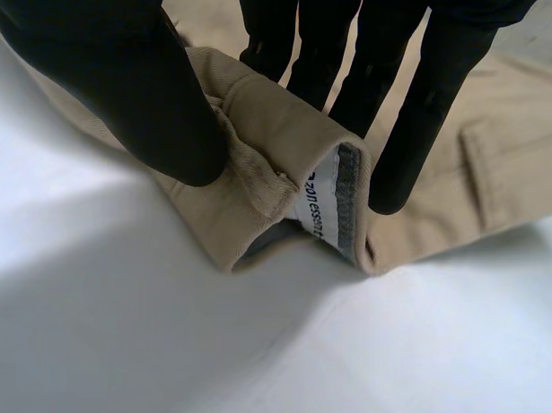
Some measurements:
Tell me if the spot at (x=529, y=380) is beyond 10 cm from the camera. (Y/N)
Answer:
Y.
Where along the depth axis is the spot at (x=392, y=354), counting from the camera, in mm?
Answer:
179 mm.
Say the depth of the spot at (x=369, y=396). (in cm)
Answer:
16.4 cm.
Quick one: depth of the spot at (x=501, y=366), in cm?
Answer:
19.5 cm.
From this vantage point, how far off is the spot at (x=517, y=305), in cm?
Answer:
23.3 cm.
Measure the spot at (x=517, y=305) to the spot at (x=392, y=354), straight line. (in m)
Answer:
0.115 m.
